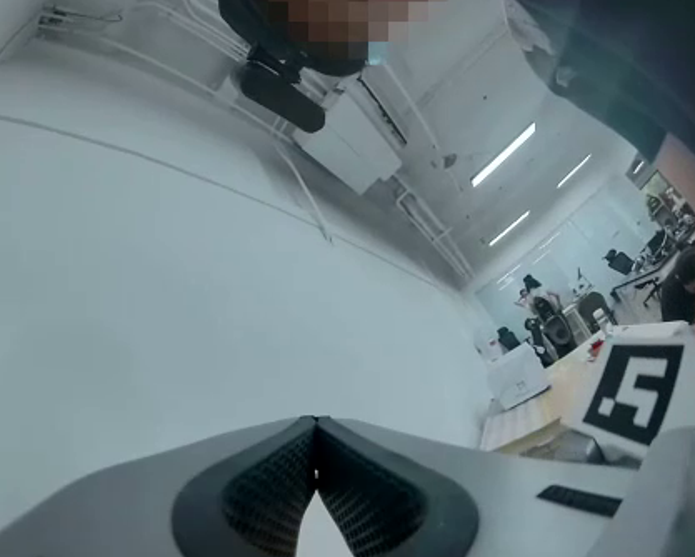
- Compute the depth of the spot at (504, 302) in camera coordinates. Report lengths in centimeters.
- About 555.0 centimeters.
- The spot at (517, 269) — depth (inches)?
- Approximately 216.7 inches.
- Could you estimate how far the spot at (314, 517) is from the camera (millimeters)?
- About 357 millimeters.
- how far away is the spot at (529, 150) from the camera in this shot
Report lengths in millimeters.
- Estimated at 4050 millimeters.
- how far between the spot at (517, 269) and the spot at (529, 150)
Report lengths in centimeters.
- roughly 264.1 centimeters
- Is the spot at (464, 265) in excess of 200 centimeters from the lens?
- yes
